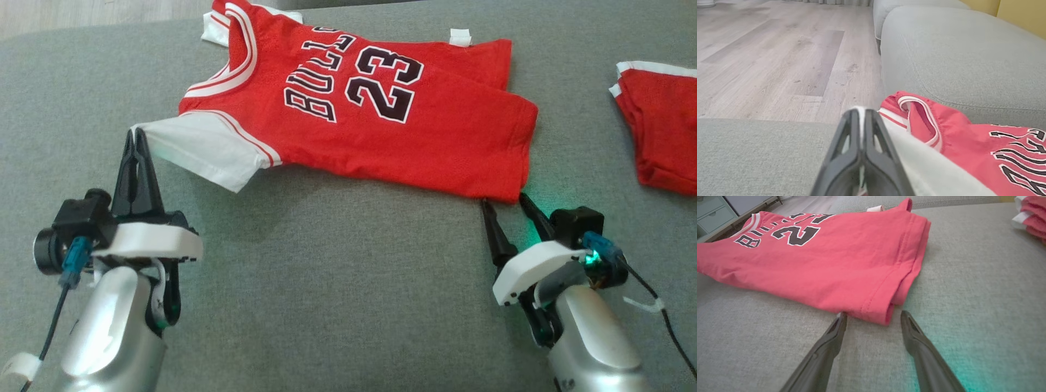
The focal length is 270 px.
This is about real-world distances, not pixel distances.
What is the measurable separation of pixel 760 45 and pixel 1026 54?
1574mm

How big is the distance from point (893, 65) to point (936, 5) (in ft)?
2.755

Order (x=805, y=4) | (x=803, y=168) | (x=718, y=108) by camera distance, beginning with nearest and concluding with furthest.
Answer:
1. (x=803, y=168)
2. (x=718, y=108)
3. (x=805, y=4)

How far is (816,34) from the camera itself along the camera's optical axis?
2.102 metres

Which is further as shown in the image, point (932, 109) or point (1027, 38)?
point (1027, 38)

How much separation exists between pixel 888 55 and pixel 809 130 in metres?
0.722

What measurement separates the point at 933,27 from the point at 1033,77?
17.04 inches

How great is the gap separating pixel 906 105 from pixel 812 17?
250.5 centimetres

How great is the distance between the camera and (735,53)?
160.9 centimetres

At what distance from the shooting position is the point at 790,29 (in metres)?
2.198

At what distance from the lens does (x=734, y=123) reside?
362 mm

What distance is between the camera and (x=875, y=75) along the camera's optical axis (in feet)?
4.785

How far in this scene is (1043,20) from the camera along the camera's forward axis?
3.608 ft

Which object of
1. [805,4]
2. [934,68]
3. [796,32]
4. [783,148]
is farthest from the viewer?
[805,4]

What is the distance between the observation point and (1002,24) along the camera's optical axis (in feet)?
3.677

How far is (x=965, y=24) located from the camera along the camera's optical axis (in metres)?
1.019

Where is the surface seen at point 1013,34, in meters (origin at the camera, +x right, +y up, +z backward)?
(0.496, 0.224, -0.961)

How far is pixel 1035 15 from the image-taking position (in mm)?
1161

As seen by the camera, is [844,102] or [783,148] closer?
[783,148]

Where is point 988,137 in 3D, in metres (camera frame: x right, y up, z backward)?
(0.130, -0.044, -0.308)

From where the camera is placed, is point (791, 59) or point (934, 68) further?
point (791, 59)

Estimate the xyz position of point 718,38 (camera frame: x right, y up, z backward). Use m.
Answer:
(-1.063, 0.419, -1.842)

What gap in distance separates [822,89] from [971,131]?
3.311 feet
